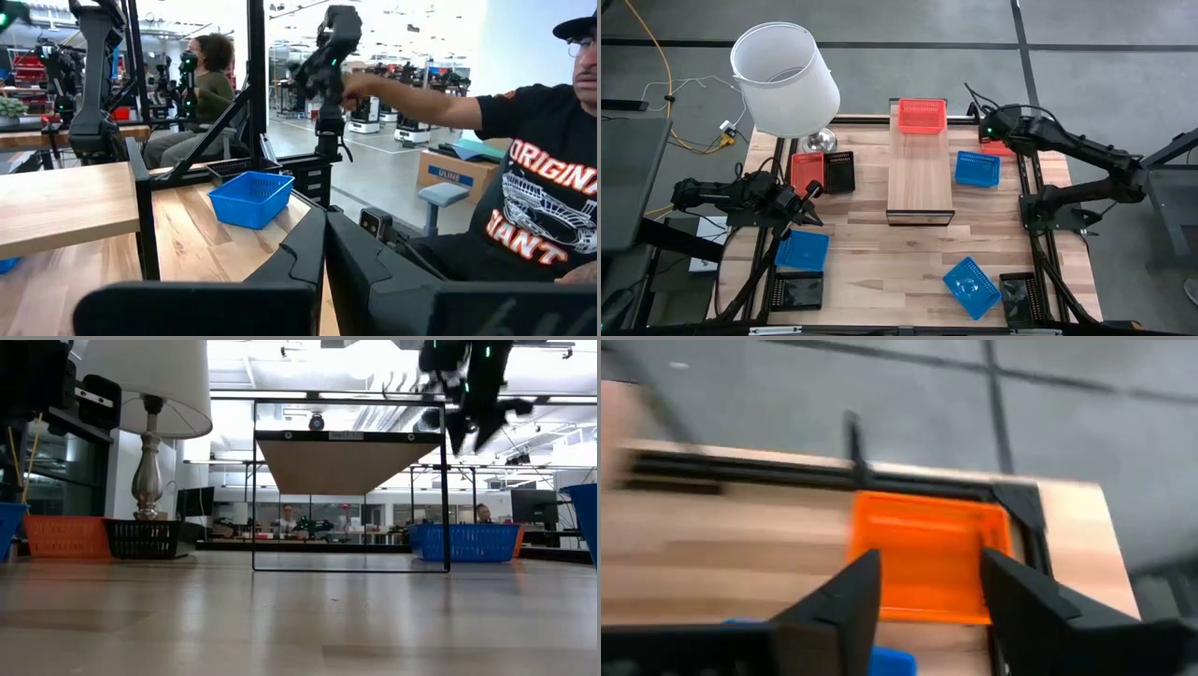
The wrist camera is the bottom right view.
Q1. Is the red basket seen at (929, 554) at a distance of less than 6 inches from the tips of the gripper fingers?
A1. no

